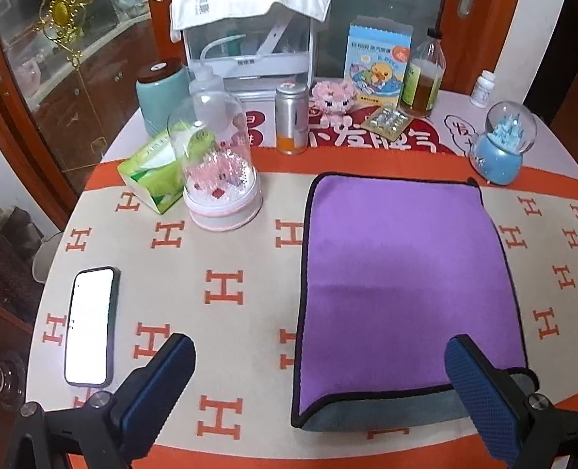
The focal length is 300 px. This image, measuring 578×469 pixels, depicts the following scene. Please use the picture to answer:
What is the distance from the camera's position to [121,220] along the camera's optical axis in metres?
0.413

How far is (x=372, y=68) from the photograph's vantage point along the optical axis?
0.515 m

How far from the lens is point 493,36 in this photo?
0.502m

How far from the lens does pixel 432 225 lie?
38.3 centimetres

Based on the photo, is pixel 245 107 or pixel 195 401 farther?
pixel 245 107

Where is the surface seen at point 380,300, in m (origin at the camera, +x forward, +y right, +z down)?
(0.325, 0.105, 0.075)

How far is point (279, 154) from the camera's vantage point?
1.583ft

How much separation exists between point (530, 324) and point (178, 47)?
2.803 ft

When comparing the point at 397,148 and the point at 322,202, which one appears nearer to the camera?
the point at 322,202

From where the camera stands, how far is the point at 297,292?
0.339 metres

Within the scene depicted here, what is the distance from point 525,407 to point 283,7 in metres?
0.588

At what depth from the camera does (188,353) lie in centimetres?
10.5

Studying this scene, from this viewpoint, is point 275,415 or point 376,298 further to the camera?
point 376,298

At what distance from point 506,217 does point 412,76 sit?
12.81 inches

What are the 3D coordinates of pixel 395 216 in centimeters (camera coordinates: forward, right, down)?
(39.2, 14.6, -2.5)

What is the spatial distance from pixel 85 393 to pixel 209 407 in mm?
171

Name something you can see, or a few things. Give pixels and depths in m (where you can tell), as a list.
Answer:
- phone (91, 319): 0.311 m
- glass dome (217, 176)
- purple towel (403, 283): 0.335 m

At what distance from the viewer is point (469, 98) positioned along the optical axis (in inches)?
25.59
